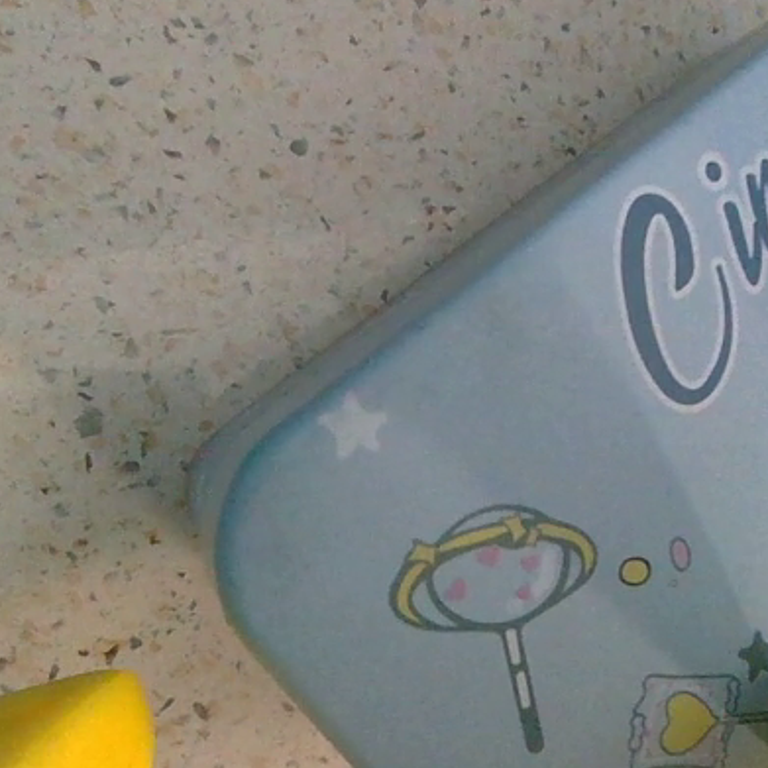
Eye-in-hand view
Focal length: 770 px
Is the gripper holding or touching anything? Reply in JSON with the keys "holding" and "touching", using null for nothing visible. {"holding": null, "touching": null}
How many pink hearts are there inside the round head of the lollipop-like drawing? There are four pink hearts inside it.
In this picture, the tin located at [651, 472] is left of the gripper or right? right
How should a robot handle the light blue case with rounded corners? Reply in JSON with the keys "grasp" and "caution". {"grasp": "close the gripper on its side edges", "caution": "use gentle force so the printed surface is not scratched or dented"}
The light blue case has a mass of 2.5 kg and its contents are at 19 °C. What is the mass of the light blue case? The light blue case has a mass of 2.5 kg.
